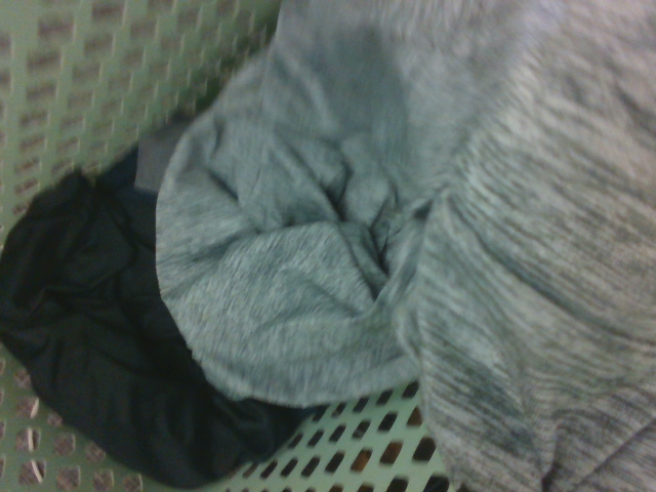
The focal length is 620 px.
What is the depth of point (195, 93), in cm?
63.6
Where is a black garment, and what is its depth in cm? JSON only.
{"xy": [104, 339], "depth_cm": 61.5}
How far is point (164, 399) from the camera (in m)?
0.63
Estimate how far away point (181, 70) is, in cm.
56.8
